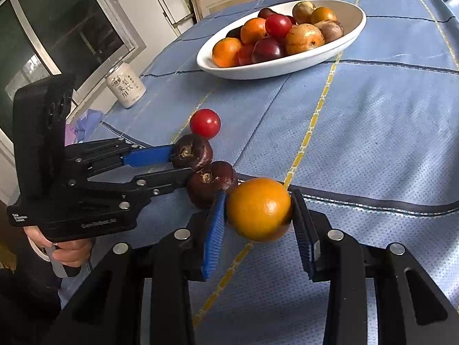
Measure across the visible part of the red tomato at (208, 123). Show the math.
True size: about 3.2 cm
Endpoints: (191, 117), (220, 128)
Apparent size = sqrt((220 - 191)^2 + (128 - 117)^2) = 31 px
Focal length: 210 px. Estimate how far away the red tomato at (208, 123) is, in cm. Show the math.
Distance = focal length * true size / apparent size = 210 * 3.2 / 31 = 21.7 cm
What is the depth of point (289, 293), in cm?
10.0
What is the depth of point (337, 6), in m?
0.284
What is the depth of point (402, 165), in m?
0.126
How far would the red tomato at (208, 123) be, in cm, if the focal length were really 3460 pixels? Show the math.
Distance = focal length * true size / apparent size = 3460 * 3.2 / 31 = 357.2 cm
